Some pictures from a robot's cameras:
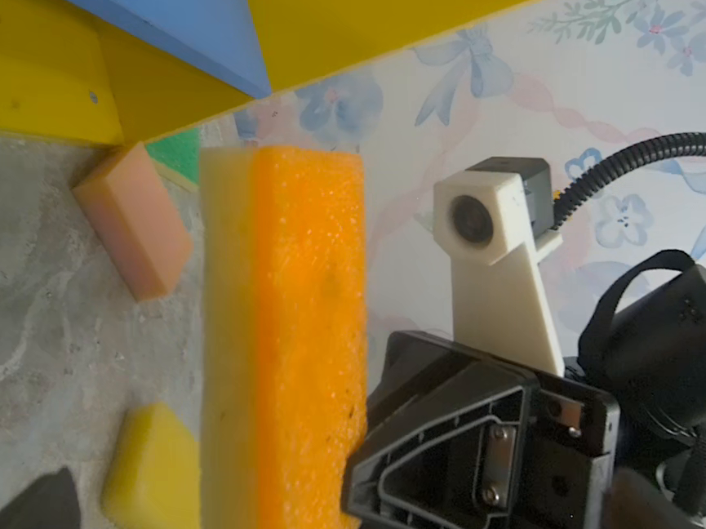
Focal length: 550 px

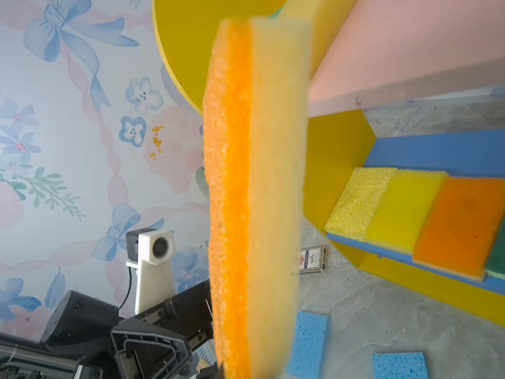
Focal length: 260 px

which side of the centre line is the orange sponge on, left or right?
right

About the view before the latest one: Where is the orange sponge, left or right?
left

